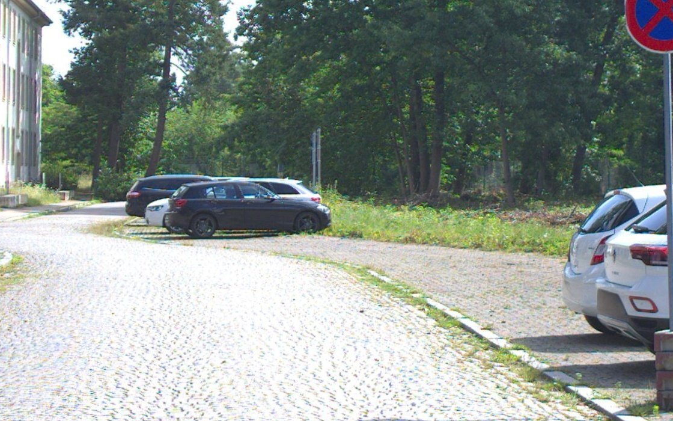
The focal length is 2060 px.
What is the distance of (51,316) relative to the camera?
21.7m

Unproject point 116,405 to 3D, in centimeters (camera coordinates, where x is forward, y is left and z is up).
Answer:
(1352, 144, -127)

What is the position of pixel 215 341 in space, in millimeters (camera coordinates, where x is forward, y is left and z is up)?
(18685, 1098, -1180)

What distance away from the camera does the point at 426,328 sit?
69.9 feet

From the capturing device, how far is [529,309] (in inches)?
959

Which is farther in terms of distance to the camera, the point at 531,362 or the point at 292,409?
the point at 531,362

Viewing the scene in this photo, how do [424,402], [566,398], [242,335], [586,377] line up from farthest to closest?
1. [242,335]
2. [586,377]
3. [566,398]
4. [424,402]

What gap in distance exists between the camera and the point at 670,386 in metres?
16.0

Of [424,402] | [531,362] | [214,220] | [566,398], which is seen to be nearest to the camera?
[424,402]

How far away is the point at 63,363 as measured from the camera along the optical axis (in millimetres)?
16542

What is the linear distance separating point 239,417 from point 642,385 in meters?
4.32

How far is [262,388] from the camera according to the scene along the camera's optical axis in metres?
14.7

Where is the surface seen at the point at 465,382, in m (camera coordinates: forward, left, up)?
(15.79, -0.99, -1.31)

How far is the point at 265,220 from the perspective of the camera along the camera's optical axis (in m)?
52.7

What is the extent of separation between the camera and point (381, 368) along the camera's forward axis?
1657 cm

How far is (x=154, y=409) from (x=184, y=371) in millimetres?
2665

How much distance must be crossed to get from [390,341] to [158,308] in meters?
4.15

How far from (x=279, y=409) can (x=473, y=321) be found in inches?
350

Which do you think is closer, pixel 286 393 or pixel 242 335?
pixel 286 393

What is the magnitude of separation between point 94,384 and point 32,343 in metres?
3.76

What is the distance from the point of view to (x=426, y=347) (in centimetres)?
1915

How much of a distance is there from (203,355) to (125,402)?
3.65m
